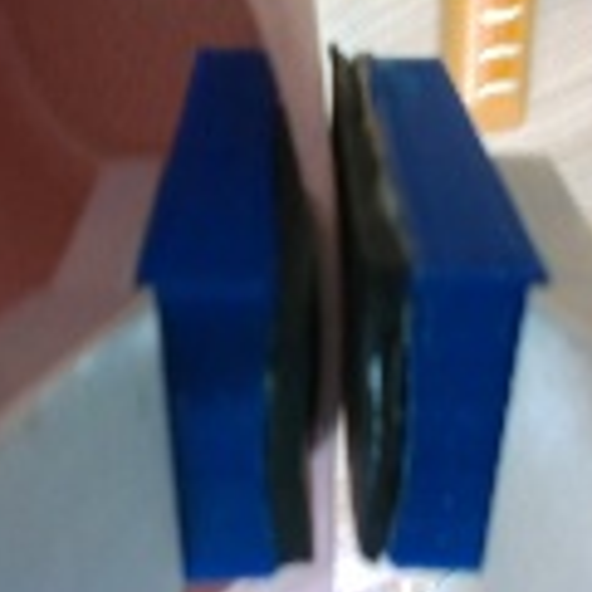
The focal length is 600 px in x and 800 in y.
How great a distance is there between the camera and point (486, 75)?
32.5 centimetres

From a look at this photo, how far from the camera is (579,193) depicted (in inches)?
14.94

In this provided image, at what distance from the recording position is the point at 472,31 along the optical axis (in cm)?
32.0

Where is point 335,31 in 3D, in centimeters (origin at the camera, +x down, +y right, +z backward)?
(-10.9, 2.1, -33.2)

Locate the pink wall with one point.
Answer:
(80,203)

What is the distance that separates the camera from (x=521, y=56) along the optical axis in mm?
323

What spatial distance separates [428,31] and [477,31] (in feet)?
0.091

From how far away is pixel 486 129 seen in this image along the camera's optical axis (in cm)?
33.7

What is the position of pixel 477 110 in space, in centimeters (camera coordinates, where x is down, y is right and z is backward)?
(-7.6, 9.9, -33.2)

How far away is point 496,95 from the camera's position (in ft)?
1.079

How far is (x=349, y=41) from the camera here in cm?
33.5

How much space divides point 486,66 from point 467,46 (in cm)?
1.3

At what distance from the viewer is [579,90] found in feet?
1.157

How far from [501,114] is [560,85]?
0.046 meters

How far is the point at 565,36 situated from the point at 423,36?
0.261 ft
